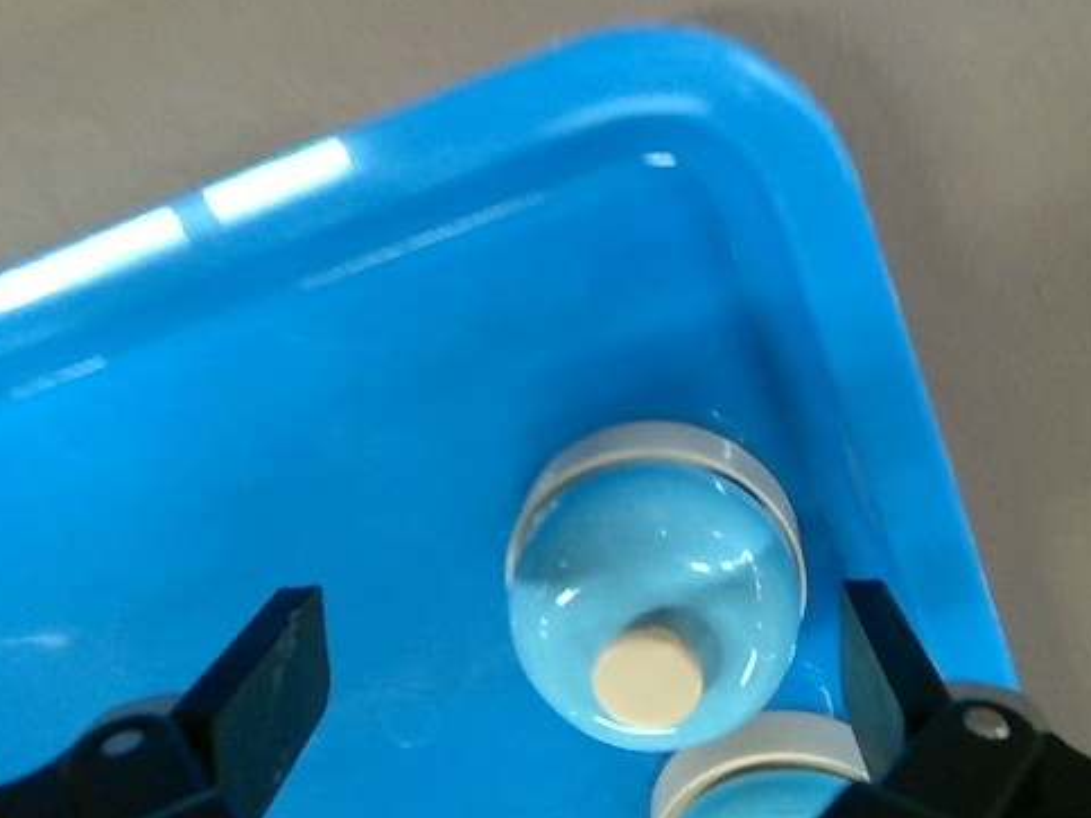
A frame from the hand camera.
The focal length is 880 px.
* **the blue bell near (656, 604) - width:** 59 millimeters
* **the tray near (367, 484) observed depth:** 199 millimeters
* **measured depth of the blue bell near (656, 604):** 158 millimeters
